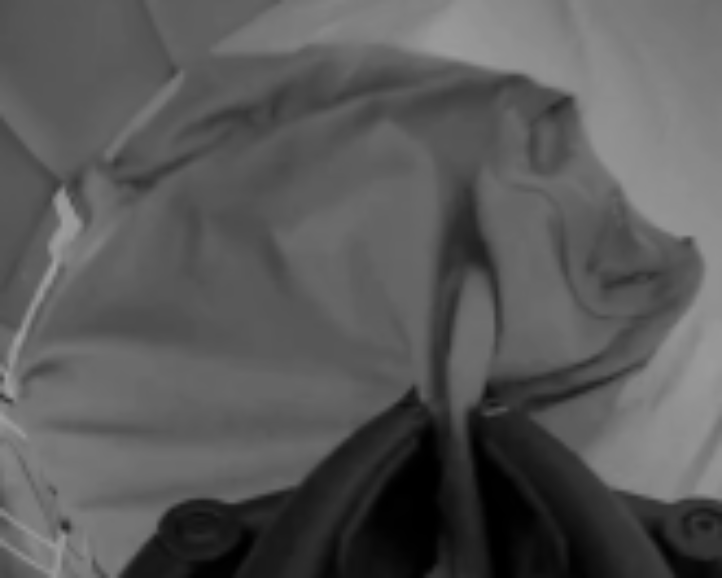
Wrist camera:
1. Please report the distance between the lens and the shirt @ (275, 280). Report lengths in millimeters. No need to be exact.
Close to 179 millimetres.
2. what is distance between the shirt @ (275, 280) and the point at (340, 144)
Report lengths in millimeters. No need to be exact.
That's roughly 87 millimetres.
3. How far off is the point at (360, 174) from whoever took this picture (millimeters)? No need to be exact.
It's about 184 millimetres away.
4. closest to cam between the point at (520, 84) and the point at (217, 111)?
The point at (520, 84).
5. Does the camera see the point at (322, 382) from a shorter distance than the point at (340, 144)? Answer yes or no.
Yes
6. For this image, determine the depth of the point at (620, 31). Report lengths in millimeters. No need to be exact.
Maybe 218 millimetres.
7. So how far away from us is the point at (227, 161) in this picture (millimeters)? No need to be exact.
Depth: 210 millimetres.
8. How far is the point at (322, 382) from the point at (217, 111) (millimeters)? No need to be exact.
Best guess: 199 millimetres.
